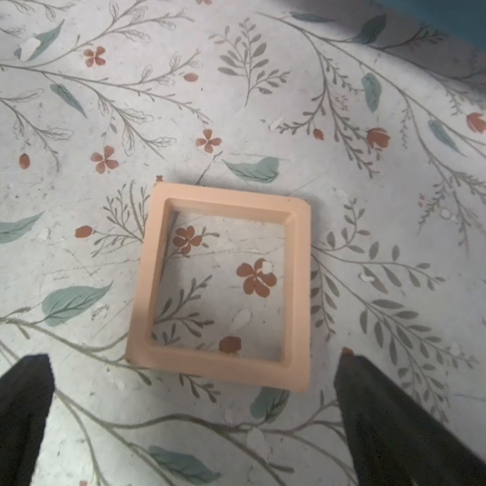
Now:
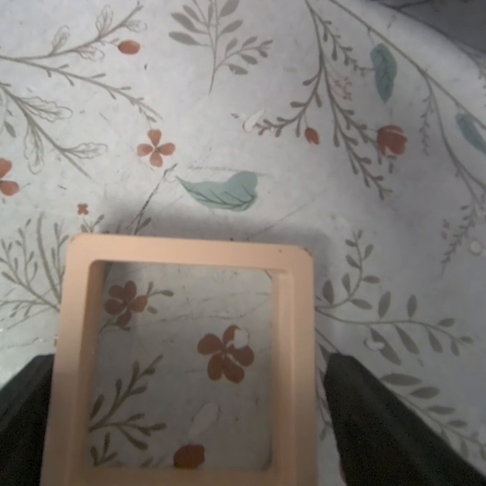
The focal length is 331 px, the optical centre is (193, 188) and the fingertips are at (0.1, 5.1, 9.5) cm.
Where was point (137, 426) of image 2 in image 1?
[194, 321]
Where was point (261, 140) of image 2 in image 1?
[282, 137]
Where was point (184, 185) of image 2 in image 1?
[228, 165]
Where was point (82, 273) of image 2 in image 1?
[165, 205]
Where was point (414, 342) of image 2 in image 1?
[397, 278]
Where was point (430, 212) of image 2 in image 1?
[408, 188]
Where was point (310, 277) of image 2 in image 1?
[314, 217]
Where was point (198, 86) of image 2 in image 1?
[237, 101]
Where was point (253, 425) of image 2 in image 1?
[276, 327]
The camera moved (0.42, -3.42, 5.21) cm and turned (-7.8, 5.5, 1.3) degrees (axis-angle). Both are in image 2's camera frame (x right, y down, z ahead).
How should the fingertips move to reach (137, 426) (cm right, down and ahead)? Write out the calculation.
In image 1: (194, 321)
Lens distortion: small
Corrected for the turn = (194, 321) rotated by (7.8, -5.5, -1.3) degrees = (165, 272)
Disparity in y = 272 - 426 = -154 px
Pixels from centre = 272 - 188 = 84 px
Depth = (focal length * move down - pixels from centre * move ahead) / disparity = (331 * (-3.42) - 84 * 5.21) / (-154) = (-1132.02 - 437.64) / (-154) = -1569.66 / (-154) = 10.2 cm
Right of the camera ~ -1.7 cm
Down from the camera ~ 6.9 cm
Offset = (right, down, depth) - fingertips = (-1.7, 6.9, 10.2) - (0.1, 5.1, 9.5) = (-1.8, 1.8, 0.7) cm
Is that point where the fingertips would close? no
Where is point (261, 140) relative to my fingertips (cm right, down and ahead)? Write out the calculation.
In image 1: (282, 137)
Lens distortion: small
Corrected for the turn = (282, 137) rotated by (7.8, -5.5, -1.3) degrees = (249, 89)
Disparity in y = 89 - 140 = -51 px
Pixels from centre = 89 - 188 = -99 px
Depth = (focal length * move down - pixels from centre * move ahead) / disparity = (331 * (-3.42) - (-99) * 5.21) / (-51) = (-1132.02 - (-515.79)) / (-51) = -616.23 / (-51) = 12.1 cm
Right of the camera = (x - centre x) * depth / focal length = (261 - 193) * 12.1 / 331 = 2.5 cm
Down from the camera = (y - centre y) * depth / focal length = (140 - 188) * 12.1 / 331 = -1.8 cm
Offset = (right, down, depth) - fingertips = (2.5, -1.8, 12.1) - (0.1, 5.1, 9.5) = (2.4, -6.9, 2.6) cm
Is that point where the fingertips would close? no
